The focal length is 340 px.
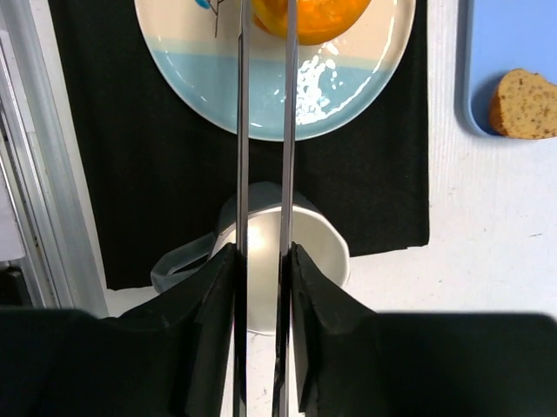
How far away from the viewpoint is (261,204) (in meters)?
0.196

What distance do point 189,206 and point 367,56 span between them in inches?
7.46

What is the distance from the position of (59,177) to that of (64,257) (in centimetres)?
6.9

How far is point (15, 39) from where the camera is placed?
248 millimetres

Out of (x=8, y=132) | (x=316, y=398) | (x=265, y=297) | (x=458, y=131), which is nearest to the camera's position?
(x=316, y=398)

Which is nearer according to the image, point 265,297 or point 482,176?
point 265,297

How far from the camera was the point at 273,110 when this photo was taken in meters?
0.272

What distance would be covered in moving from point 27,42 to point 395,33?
0.919ft

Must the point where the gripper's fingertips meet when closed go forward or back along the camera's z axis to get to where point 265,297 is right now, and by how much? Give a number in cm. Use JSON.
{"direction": "forward", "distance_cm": 5.2}

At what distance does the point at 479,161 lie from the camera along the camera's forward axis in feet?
1.067

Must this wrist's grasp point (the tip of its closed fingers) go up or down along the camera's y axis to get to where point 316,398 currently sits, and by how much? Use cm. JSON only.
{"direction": "down", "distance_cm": 2.1}

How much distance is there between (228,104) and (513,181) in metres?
0.288

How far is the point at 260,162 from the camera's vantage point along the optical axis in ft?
0.926

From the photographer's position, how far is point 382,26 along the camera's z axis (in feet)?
0.882

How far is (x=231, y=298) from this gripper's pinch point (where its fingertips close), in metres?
0.033

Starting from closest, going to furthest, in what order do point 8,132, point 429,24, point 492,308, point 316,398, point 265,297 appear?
1. point 316,398
2. point 265,297
3. point 8,132
4. point 429,24
5. point 492,308

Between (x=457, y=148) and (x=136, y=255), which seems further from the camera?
(x=457, y=148)

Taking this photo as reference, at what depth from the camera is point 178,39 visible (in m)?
0.253

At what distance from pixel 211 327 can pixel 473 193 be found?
1.065 ft

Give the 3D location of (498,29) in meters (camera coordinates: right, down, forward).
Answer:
(0.193, -0.163, 0.296)

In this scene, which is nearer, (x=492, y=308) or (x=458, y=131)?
(x=458, y=131)

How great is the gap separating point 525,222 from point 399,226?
5.93 inches

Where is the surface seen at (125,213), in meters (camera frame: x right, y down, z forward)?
(-0.126, 0.000, 0.280)

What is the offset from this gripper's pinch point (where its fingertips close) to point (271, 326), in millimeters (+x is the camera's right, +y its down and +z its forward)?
(2, 51, 56)

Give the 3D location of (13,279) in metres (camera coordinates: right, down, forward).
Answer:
(-0.223, 0.055, 0.283)

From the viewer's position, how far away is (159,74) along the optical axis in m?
0.259

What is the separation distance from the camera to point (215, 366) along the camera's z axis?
9.4 centimetres
